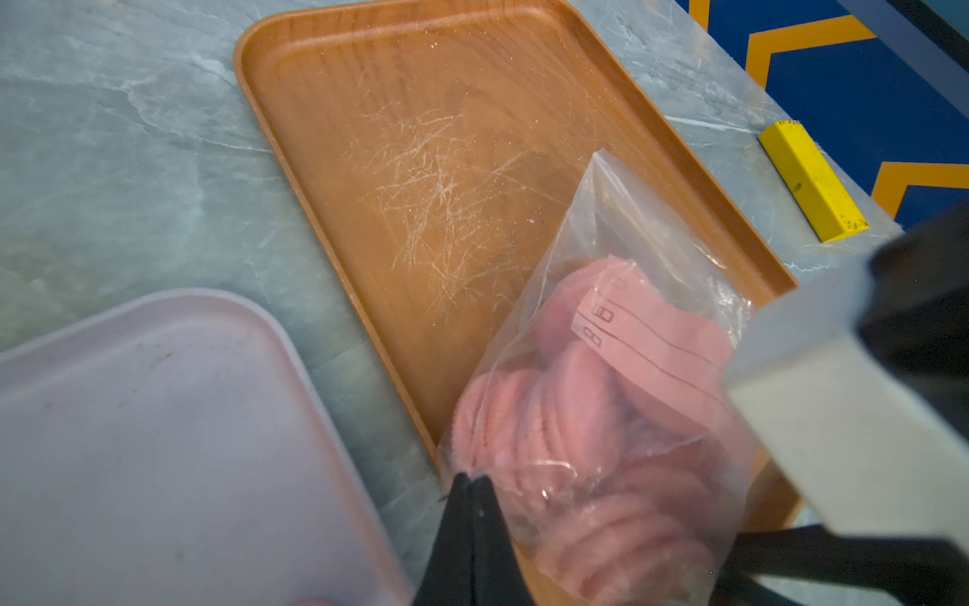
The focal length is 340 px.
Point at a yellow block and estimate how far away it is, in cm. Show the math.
Position in the image: (832, 213)
Opposite edges: (776, 122), (847, 237)
Apparent span = √((847 - 776)² + (237 - 122)²) = 135 px
Physical span ≈ 9.1 cm
Distance = focal length · physical span / apparent span = 340 · 9.1 / 135 = 22.9 cm
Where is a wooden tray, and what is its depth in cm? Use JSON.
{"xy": [435, 114], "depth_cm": 18.5}
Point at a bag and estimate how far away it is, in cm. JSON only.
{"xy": [597, 423], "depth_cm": 10.6}
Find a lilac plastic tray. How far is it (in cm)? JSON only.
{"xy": [183, 489], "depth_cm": 10.6}
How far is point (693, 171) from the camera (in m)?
0.214
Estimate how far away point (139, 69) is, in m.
0.156
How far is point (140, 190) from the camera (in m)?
0.137
